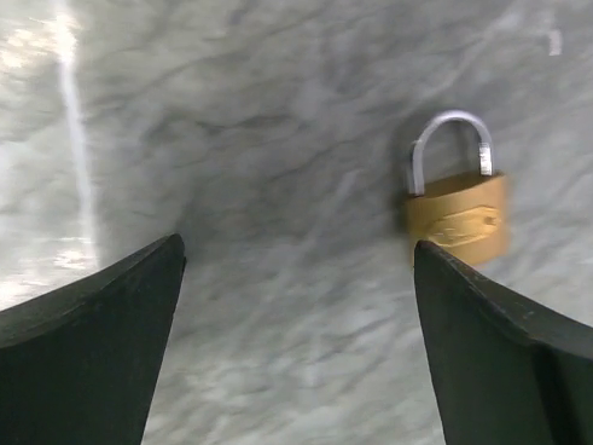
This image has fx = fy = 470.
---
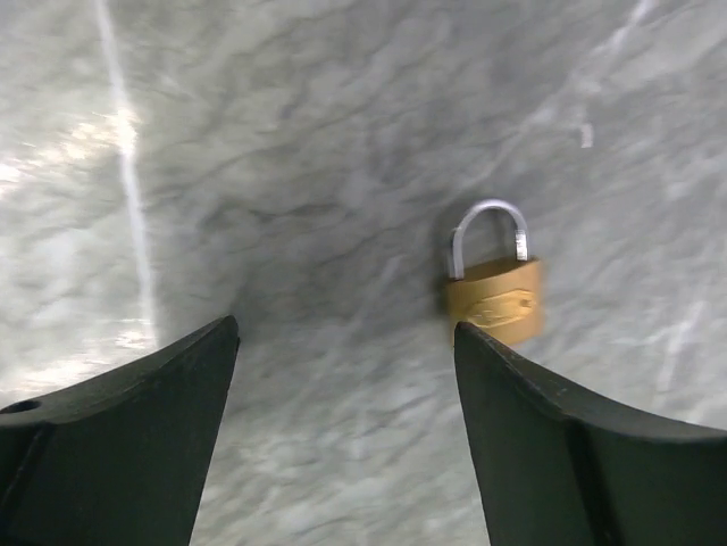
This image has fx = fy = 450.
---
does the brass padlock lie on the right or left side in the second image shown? Right
